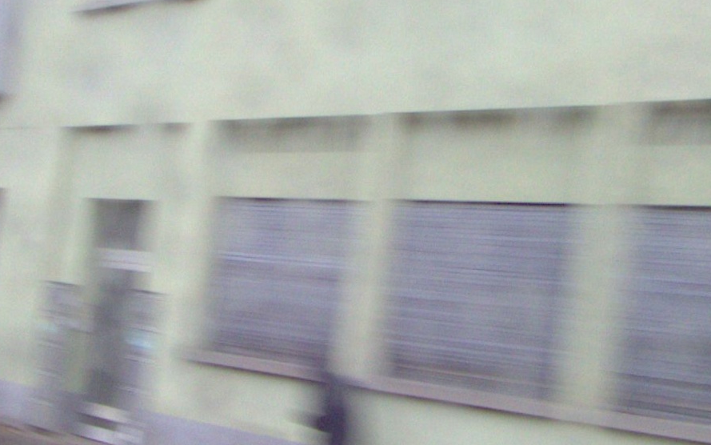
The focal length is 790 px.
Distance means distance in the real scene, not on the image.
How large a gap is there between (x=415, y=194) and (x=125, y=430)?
3902 millimetres

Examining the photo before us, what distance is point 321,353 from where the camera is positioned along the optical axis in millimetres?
7481

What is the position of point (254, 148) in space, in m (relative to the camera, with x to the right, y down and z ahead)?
(-1.05, -0.72, 8.25)

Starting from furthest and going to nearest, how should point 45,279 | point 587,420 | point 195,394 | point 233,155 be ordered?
point 45,279 → point 233,155 → point 195,394 → point 587,420

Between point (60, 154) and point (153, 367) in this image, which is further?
point (60, 154)

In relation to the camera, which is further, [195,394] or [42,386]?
[42,386]

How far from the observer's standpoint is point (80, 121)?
934 centimetres

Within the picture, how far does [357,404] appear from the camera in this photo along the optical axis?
629cm

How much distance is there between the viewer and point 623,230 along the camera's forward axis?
20.8 feet

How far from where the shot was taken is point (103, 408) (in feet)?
28.7

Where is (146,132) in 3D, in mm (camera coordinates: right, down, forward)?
(-2340, -956, 8928)

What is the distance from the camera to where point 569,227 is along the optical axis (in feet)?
21.8

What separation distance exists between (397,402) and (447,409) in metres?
0.45

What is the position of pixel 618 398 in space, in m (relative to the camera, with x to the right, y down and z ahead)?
(2.06, 1.33, 6.20)

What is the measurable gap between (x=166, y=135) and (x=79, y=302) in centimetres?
215

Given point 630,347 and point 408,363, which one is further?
point 408,363

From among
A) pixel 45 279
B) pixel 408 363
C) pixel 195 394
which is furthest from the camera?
pixel 45 279

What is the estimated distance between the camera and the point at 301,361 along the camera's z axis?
7.56m

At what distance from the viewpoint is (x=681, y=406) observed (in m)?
5.96

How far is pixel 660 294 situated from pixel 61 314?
21.0ft

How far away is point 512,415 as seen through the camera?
629 cm

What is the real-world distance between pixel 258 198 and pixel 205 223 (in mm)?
617

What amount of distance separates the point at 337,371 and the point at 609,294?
221cm
